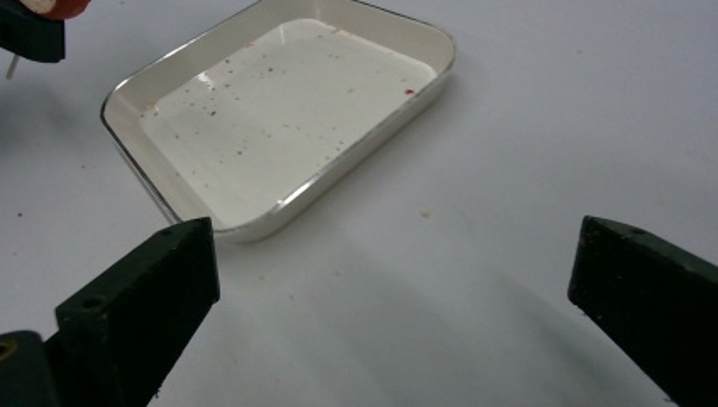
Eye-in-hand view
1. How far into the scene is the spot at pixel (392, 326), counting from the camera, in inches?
About 4.7 in
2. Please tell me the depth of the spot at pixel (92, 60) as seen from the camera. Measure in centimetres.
About 27.8 cm
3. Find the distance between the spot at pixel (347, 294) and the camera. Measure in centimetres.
About 12.9 cm
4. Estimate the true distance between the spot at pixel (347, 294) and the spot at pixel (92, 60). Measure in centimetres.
About 28.6 cm
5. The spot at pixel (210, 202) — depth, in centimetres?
About 16.3 cm
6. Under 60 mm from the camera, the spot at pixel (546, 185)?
No
